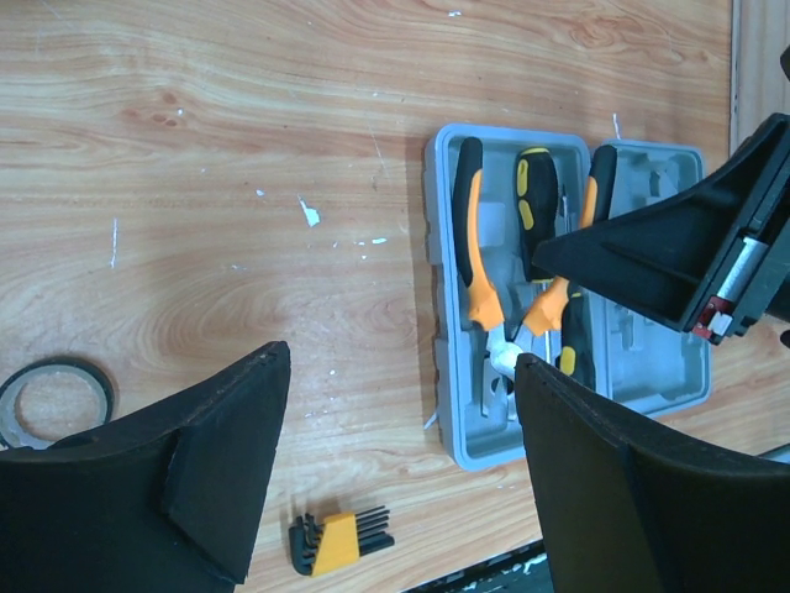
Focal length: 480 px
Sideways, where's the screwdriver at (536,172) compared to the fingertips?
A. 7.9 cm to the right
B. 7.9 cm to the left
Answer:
A.
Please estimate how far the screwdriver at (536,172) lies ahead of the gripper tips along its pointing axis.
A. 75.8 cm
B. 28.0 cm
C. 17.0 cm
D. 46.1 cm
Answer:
C.
